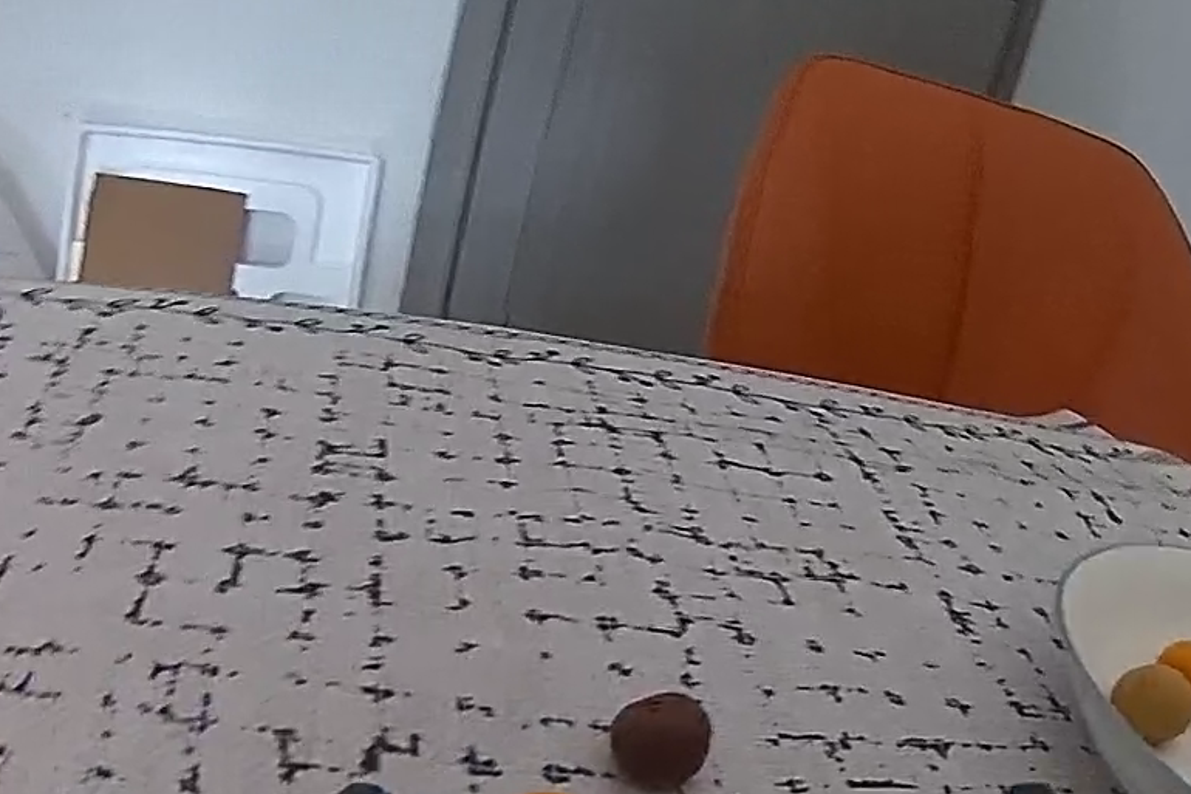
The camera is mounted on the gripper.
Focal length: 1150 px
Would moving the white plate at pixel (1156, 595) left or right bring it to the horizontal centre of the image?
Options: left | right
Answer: left
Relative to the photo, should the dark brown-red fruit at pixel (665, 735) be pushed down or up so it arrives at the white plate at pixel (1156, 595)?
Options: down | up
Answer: up
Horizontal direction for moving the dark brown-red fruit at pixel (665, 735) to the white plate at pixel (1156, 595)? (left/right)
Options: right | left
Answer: right
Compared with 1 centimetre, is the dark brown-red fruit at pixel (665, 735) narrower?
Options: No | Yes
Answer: No
